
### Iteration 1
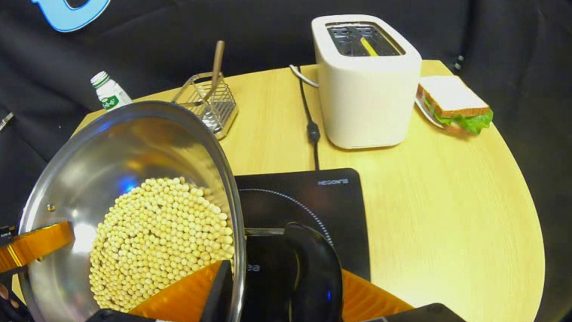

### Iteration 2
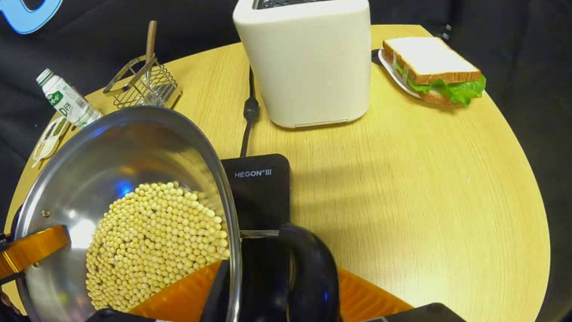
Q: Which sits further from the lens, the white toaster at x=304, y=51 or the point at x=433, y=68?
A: point at x=433, y=68
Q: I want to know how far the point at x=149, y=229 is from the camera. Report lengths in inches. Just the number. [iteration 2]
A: 7.2
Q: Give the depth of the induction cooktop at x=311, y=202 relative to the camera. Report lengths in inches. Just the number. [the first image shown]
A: 10.5
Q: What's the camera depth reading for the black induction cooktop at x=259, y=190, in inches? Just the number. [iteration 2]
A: 7.9
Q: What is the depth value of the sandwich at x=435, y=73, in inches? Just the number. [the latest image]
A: 8.9
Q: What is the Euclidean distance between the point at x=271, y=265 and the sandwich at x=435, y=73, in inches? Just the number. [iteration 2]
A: 11.1
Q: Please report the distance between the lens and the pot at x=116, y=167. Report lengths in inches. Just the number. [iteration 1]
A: 8.0
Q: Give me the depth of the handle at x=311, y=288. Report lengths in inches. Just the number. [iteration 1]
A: 3.8
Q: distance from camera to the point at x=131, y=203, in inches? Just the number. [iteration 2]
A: 8.0
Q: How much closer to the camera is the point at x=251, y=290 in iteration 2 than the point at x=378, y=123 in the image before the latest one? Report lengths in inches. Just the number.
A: 6.0
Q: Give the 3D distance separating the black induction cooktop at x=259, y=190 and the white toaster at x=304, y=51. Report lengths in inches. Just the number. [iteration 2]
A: 5.5
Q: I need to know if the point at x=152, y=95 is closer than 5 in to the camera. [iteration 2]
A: Nope
